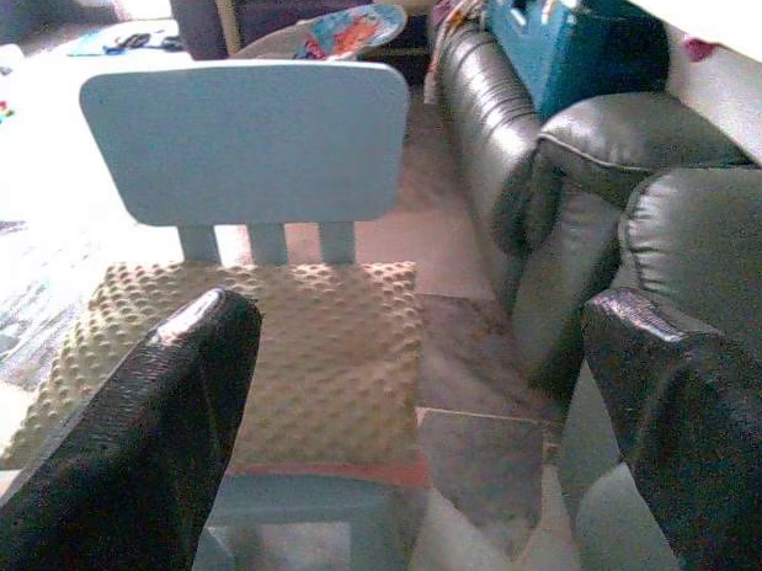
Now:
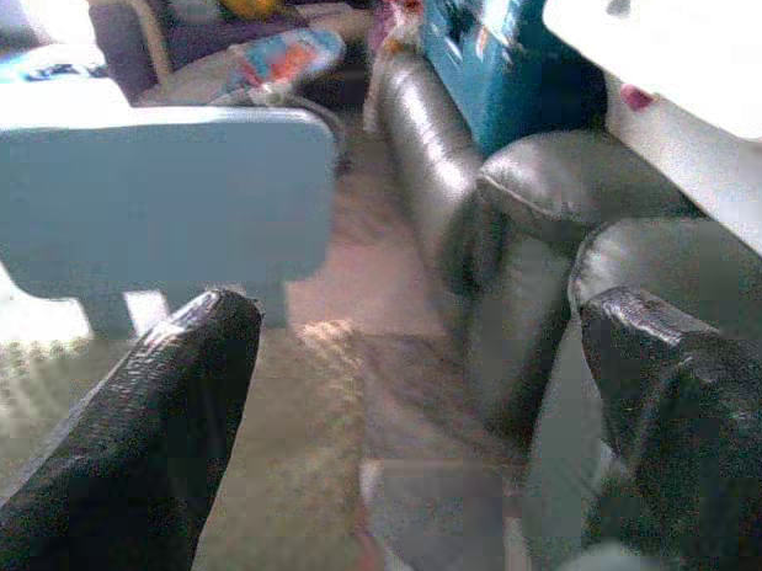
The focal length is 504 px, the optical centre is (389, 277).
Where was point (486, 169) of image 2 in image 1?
[547, 128]
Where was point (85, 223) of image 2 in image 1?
[188, 158]
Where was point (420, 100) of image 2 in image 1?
[482, 71]
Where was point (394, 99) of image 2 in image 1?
[456, 71]
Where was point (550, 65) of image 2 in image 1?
[616, 30]
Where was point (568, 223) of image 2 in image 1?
[622, 172]
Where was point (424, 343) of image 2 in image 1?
[472, 306]
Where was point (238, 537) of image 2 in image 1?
[312, 424]
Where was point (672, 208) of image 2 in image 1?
[727, 161]
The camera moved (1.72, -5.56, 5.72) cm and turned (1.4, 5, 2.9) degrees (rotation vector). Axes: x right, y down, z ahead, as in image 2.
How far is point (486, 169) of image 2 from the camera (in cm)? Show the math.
Match in image 1: (547, 128)
Lens distortion: small
Corrected for the turn = (547, 128) rotated by (-1.4, -5, -2.9) degrees = (492, 138)
Shift in y = 138 - 169 = -31 px
Pixels from centre = 138 - 277 = -139 px
Depth = (focal length * move down - pixels from centre * move ahead) / shift = (504 * (-5.56) - (-139) * 5.72) / (-31) = (-2802.24 - (-795.08)) / (-31) = -2007.16 / (-31) = 64.7 cm
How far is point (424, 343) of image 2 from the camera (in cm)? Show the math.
Match in image 1: (472, 306)
Lens distortion: small
Corrected for the turn = (472, 306) rotated by (-1.4, -5, -2.9) degrees = (429, 315)
Shift in y = 315 - 343 = -28 px
Pixels from centre = 315 - 277 = 38 px
Depth = (focal length * move down - pixels from centre * move ahead) / shift = (504 * (-5.56) - 38 * 5.72) / (-28) = (-2802.24 - 217.36) / (-28) = -3019.6 / (-28) = 107.8 cm
